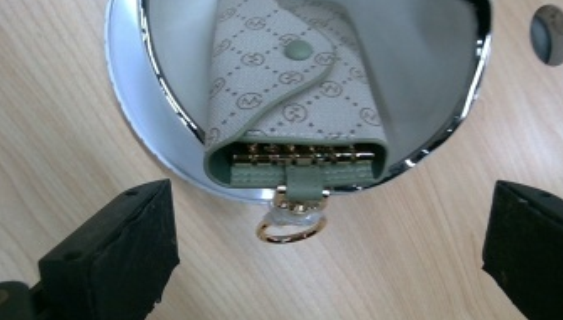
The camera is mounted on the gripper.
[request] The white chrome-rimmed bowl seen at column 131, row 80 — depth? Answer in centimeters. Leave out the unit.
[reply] 18.5
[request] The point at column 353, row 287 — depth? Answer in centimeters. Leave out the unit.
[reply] 23.3
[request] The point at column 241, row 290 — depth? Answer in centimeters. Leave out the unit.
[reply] 21.1
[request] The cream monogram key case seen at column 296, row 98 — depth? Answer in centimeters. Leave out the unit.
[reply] 12.9
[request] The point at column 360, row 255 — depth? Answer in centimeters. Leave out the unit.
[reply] 23.4
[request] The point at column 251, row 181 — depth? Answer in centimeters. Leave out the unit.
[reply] 13.1
